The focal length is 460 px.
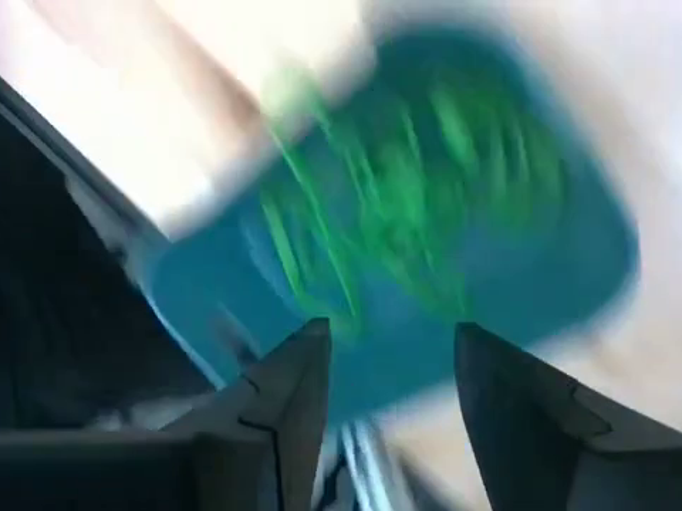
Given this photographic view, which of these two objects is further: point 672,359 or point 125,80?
point 125,80

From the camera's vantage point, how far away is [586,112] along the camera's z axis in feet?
0.509

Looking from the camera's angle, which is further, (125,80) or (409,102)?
(125,80)

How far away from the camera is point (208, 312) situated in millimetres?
195

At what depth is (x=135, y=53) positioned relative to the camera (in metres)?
0.206

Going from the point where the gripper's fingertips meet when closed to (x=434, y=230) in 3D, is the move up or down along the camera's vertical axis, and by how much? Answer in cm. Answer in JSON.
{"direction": "up", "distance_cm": 2.9}

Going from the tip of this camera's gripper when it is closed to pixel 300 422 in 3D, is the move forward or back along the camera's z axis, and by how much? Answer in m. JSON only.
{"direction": "back", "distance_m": 0.038}

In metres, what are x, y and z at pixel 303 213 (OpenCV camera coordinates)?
(-0.016, -0.018, 0.200)

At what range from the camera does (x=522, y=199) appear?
0.165 m

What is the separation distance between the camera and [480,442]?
0.087 meters

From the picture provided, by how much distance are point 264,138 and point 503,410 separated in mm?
158

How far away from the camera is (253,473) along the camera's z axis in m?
0.048

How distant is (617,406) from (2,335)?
0.716m

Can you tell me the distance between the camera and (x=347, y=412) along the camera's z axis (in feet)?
0.600

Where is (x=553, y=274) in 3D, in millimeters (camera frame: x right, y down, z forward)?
(71, 6, 152)

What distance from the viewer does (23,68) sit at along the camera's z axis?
9.08 inches

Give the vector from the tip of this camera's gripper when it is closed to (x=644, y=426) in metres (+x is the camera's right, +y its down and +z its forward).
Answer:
(0.028, 0.004, -0.049)

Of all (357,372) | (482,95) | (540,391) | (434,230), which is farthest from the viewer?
(357,372)

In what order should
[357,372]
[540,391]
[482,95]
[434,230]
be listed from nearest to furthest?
[540,391] < [482,95] < [434,230] < [357,372]

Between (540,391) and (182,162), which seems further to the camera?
(182,162)

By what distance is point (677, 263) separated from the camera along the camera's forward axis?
6.43 inches

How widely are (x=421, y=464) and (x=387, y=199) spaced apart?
0.507 ft

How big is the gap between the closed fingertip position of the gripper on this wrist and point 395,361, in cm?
8.7

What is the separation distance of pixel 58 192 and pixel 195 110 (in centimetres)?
60.2

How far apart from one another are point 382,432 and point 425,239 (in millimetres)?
123

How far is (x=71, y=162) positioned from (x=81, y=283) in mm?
499

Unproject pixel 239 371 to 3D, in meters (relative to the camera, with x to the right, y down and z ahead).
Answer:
(-0.043, 0.049, 0.194)
